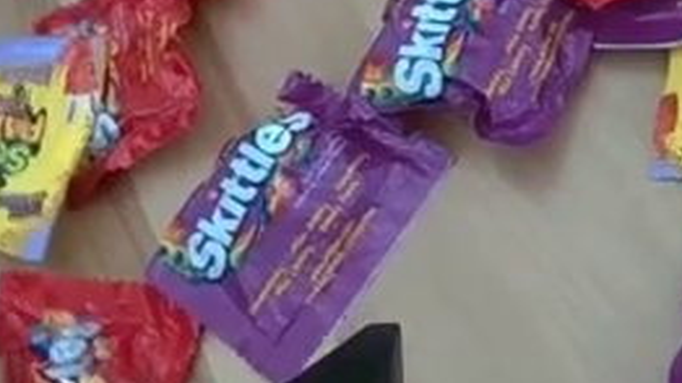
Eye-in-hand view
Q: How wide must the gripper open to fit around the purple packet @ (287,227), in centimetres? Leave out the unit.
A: 8.0
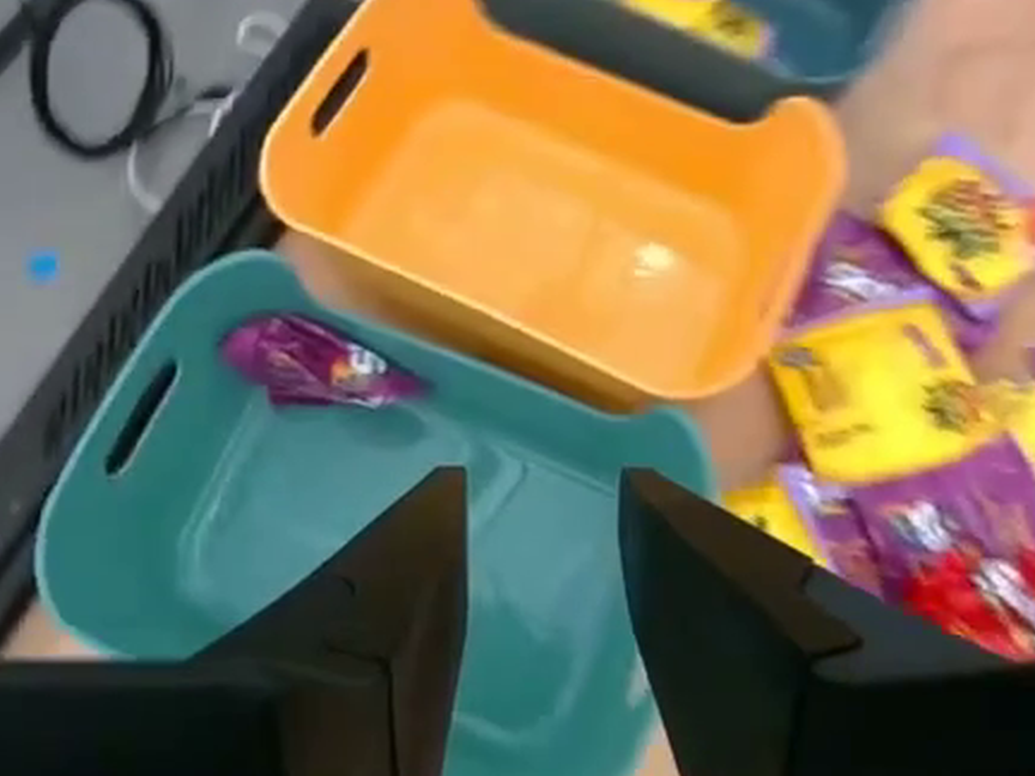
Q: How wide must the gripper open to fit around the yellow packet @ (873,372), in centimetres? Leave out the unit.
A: 7.7
